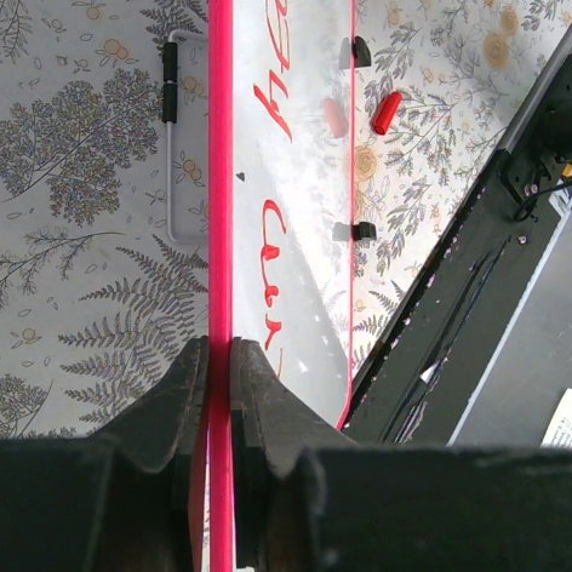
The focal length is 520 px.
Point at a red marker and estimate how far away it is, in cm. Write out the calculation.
Position in the image: (390, 104)
Edge pixels: (377, 132), (395, 92)
Apparent size = √((395 − 377)² + (132 − 92)²) = 44 px
Real size ≈ 4.1 cm
Distance from the camera = focal length × real size / apparent size = 520 × 4.1 / 44 = 48.5 cm
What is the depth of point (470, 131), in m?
0.52
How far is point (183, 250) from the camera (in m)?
0.38
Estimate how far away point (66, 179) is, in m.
0.34
